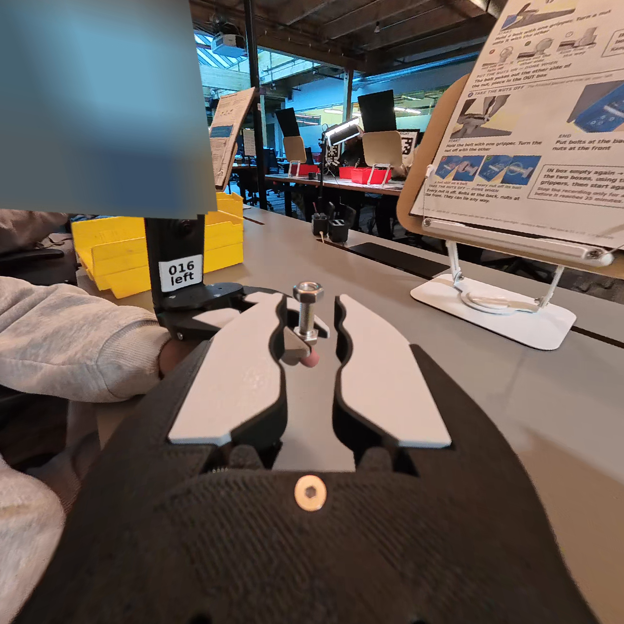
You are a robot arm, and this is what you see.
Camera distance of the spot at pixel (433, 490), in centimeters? 5.2
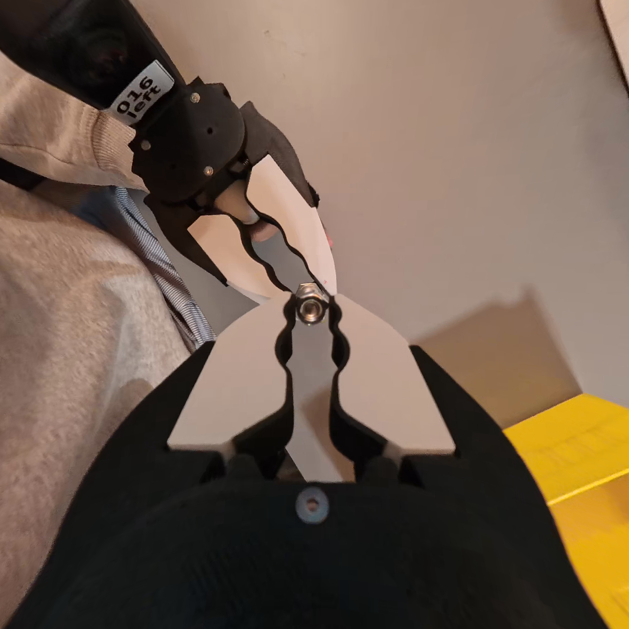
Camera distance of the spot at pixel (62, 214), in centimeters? 30.2
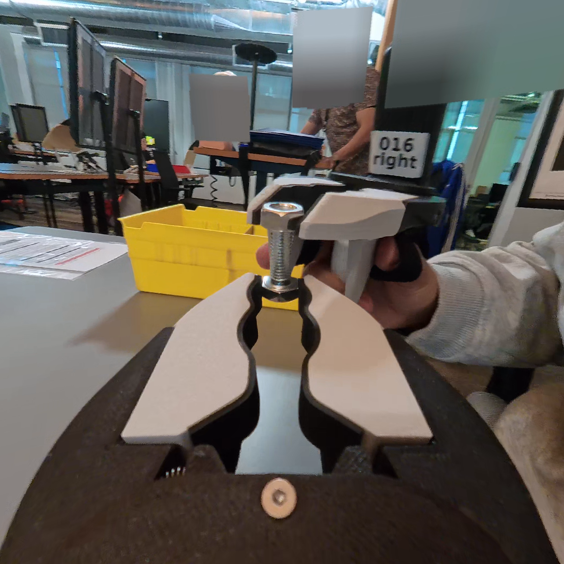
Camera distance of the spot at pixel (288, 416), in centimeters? 23.4
